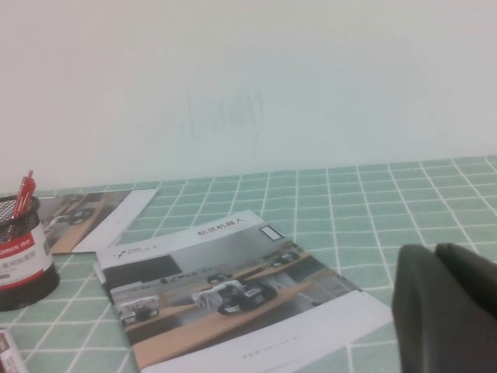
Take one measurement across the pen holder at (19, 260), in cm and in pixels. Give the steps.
Real span ≈ 11.2 cm
Opposite edges: (29, 202), (29, 304)
Span in pixels = 304 − 202 = 102 px
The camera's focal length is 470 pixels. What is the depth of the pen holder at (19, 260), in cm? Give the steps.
Depth = focal length × real span ÷ span in pixels = 470 × 11.2 ÷ 102 = 51.6 cm
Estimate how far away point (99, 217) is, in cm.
71.9
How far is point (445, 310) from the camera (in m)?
0.079
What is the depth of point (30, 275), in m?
0.516
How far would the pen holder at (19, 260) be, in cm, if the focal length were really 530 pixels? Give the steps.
Depth = focal length × real span ÷ span in pixels = 530 × 11.2 ÷ 102 = 58.2 cm
